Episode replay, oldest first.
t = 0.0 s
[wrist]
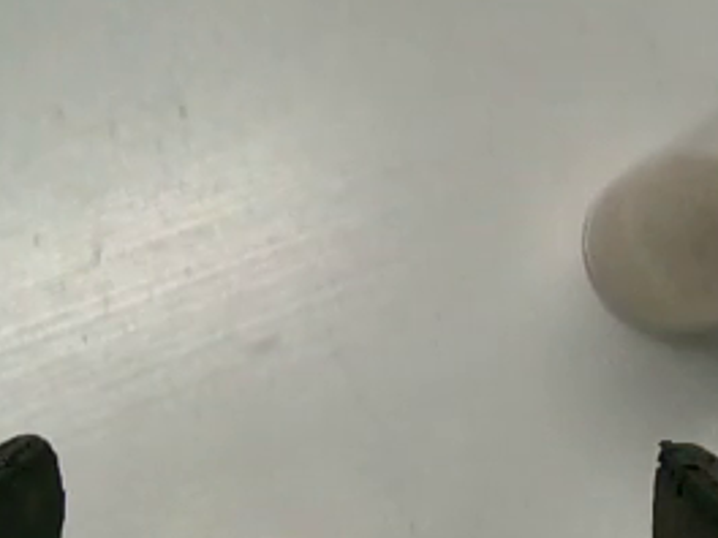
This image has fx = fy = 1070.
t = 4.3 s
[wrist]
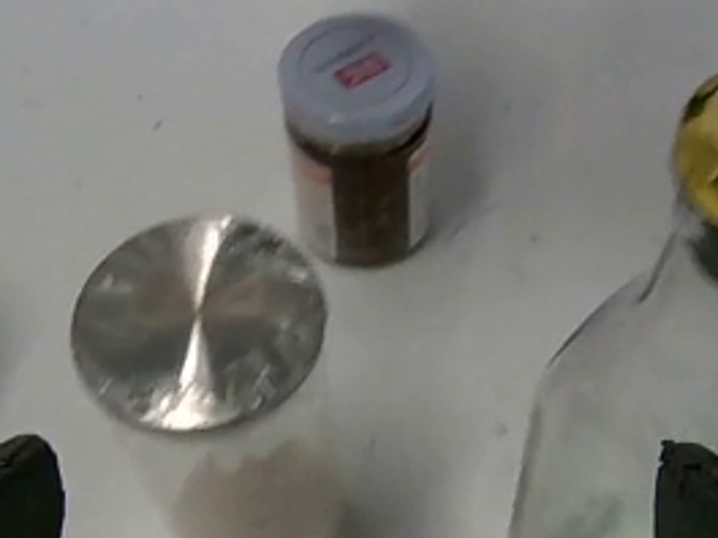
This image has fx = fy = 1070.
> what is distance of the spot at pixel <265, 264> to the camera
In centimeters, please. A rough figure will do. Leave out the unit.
30
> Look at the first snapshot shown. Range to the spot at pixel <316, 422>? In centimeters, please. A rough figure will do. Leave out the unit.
35
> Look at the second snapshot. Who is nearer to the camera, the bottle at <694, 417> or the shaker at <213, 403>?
bottle
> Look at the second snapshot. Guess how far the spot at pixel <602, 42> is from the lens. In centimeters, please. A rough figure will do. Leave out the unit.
57
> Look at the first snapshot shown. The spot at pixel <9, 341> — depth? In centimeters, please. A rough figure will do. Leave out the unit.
34
